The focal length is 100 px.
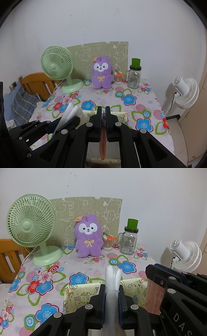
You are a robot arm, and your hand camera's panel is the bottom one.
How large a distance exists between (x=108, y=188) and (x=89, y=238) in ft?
0.957

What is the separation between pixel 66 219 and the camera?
20.29 inches

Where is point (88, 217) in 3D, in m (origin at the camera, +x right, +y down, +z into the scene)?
(-0.082, -0.185, 0.511)

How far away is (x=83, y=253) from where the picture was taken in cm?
47.4

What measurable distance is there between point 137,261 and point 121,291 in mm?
410

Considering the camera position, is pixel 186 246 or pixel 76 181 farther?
pixel 186 246

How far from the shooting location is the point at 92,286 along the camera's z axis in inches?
8.77

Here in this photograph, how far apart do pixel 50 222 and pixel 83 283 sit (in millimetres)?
256

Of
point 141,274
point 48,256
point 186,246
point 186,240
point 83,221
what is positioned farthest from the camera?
point 186,240

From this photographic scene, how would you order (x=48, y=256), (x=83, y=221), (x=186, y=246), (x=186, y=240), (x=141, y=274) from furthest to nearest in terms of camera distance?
(x=186, y=240) → (x=186, y=246) → (x=83, y=221) → (x=48, y=256) → (x=141, y=274)

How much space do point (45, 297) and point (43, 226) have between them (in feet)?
0.810

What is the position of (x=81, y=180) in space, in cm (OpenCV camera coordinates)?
(-12.1, -37.3, 42.2)

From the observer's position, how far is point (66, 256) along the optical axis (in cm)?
49.2

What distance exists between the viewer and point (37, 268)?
0.398m

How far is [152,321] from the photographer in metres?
0.057

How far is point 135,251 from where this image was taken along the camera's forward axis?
57.3 centimetres

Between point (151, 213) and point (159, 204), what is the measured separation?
0.094 m

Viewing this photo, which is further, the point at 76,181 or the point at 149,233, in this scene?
the point at 149,233

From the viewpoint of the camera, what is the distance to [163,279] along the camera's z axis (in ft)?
0.296

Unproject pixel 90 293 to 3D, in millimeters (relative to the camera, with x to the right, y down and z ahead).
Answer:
(-33, 100, 229)

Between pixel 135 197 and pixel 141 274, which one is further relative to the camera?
pixel 135 197

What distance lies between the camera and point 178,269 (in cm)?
60.6

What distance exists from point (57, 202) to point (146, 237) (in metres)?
0.608
